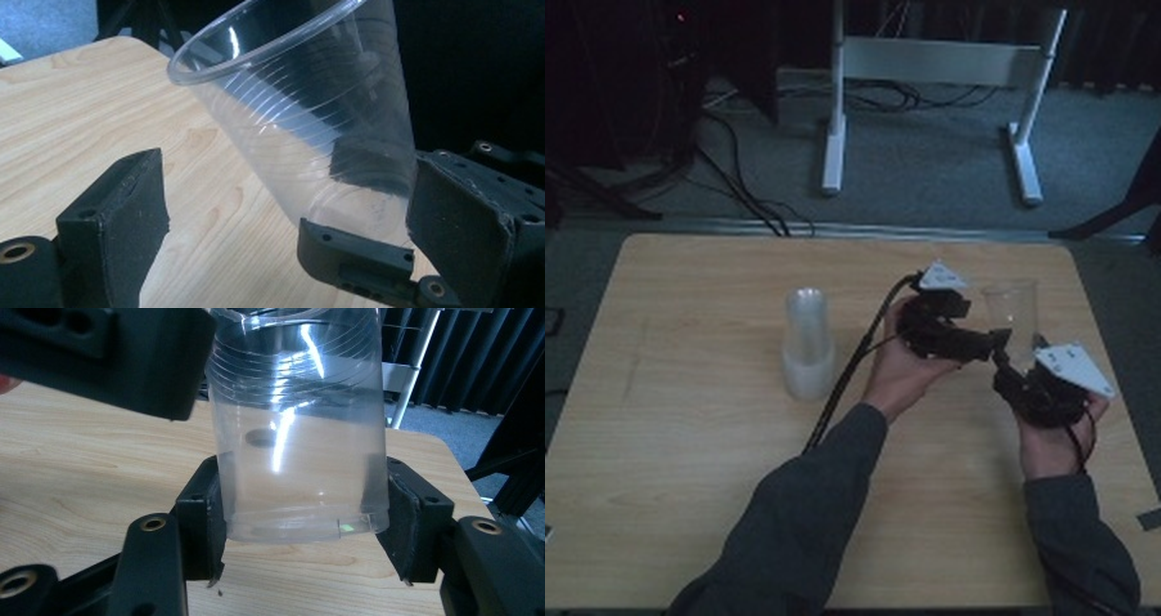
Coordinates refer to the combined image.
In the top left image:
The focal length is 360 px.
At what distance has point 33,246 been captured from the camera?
0.211 ft

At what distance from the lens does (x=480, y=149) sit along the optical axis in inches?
6.48

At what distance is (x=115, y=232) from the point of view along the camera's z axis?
0.229 ft

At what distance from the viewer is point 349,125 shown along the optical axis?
0.332 feet

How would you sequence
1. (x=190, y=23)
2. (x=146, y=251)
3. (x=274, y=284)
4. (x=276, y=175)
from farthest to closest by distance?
1. (x=190, y=23)
2. (x=274, y=284)
3. (x=276, y=175)
4. (x=146, y=251)

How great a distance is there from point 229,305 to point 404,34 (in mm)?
934

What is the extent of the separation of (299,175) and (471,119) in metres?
0.99

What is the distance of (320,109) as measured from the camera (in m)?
0.10

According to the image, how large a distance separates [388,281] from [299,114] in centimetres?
6.6

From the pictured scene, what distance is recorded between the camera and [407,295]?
0.12 metres

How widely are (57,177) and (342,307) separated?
232mm

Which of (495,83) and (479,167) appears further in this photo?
(495,83)

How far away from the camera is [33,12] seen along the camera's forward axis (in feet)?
4.75

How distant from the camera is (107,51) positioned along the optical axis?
39.4 cm

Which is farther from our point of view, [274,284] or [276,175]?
[274,284]

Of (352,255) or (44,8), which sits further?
(44,8)

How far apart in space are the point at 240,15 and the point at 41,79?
0.938 feet

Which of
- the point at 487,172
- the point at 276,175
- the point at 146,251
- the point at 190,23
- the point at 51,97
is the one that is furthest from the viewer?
the point at 190,23

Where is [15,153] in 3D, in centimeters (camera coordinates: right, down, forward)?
(-19.8, -0.1, 26.2)

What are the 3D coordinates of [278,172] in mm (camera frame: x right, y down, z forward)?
(2, 6, 112)

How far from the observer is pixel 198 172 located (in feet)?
1.01

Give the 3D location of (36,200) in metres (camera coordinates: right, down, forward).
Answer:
(-0.166, 0.033, 0.240)

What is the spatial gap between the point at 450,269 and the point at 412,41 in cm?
99.6
